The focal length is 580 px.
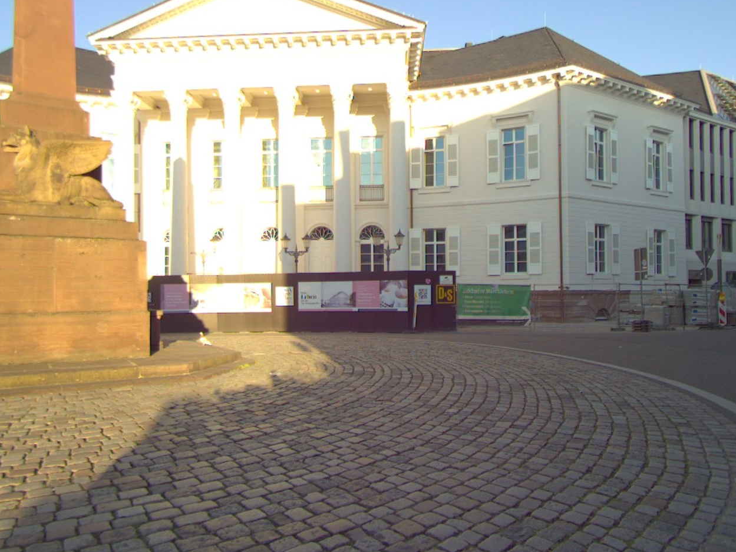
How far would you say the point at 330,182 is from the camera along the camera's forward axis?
34449 millimetres

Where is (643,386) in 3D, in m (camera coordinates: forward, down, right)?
(8.54, 1.54, 3.97)

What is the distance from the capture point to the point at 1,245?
27.0 ft

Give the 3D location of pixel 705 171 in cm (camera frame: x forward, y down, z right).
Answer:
(4055, -684, 2292)

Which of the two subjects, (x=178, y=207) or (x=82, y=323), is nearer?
(x=82, y=323)

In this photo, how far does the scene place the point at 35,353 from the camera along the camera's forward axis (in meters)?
8.41

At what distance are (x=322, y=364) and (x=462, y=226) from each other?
25.1m

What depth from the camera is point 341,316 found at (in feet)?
83.5

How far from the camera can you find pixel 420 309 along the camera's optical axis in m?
24.8

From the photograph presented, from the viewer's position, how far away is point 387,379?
8653 millimetres

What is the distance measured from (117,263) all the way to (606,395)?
24.5ft

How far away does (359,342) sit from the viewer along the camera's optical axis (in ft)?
46.2

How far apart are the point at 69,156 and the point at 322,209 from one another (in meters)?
25.4

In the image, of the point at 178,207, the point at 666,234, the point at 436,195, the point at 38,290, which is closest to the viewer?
the point at 38,290

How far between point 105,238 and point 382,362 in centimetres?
506

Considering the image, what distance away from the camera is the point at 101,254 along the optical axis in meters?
8.99

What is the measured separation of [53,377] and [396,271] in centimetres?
1798

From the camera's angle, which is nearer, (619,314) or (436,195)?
(619,314)

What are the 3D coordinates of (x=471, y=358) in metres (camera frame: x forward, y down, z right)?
(11.19, 1.52, 1.97)

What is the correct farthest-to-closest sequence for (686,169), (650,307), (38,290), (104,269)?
(686,169)
(650,307)
(104,269)
(38,290)

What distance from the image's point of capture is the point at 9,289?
829 cm

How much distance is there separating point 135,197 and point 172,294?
39.9 feet

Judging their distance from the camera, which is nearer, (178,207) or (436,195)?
(178,207)
